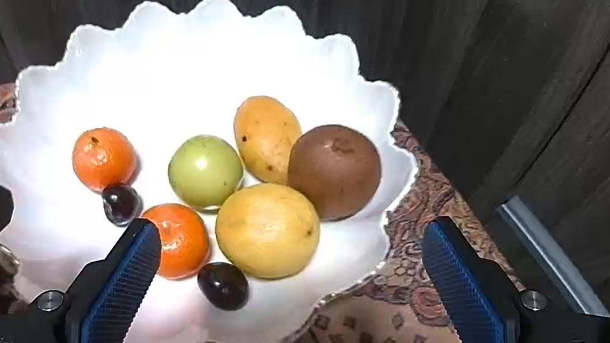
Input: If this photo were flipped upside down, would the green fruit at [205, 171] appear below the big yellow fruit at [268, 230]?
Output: yes
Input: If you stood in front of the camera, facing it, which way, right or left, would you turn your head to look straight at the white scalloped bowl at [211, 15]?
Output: right
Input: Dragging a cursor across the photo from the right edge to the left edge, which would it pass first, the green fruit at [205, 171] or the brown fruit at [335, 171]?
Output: the brown fruit
